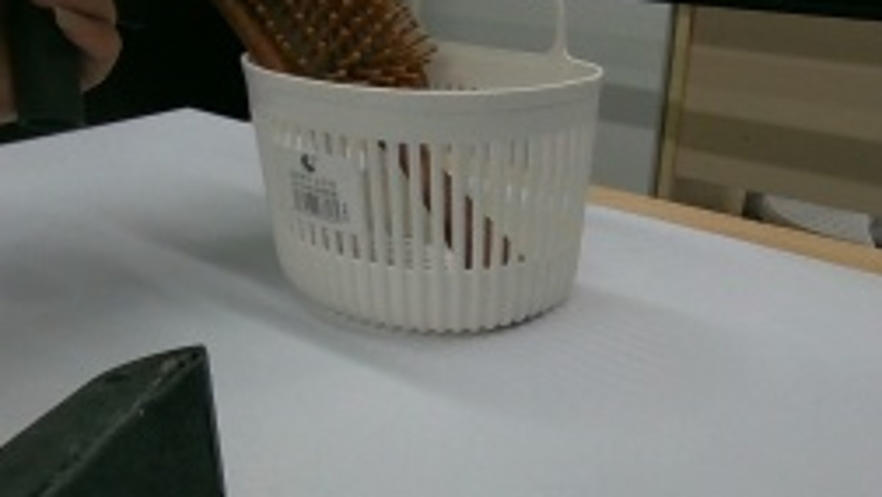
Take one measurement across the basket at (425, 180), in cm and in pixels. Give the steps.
True size ≈ 13.6 cm
Edge pixels: (264, 163), (595, 102)
Size in pixels = √((595 - 264)² + (163 - 102)²) = 337 px
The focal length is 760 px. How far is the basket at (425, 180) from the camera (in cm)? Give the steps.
Depth = focal length · true size / size in pixels = 760 · 13.6 / 337 = 30.7 cm
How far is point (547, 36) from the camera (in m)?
1.55
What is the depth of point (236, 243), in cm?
40.1
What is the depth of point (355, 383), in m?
0.28
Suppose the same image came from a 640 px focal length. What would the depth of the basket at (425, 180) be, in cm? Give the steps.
Depth = focal length · true size / size in pixels = 640 · 13.6 / 337 = 25.8 cm
